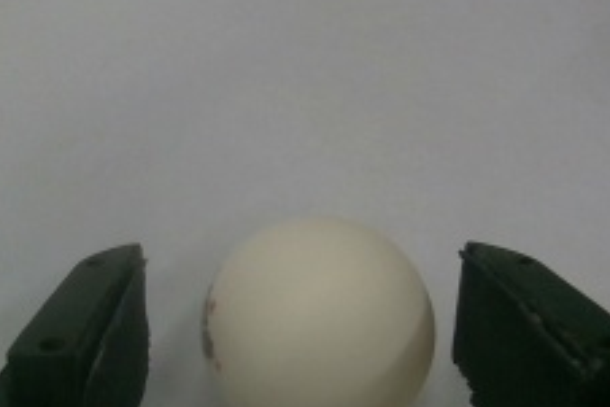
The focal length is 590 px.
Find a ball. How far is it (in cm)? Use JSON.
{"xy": [317, 330], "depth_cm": 8.7}
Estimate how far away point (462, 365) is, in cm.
9.5
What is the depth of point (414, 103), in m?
0.167
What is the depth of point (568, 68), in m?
0.182
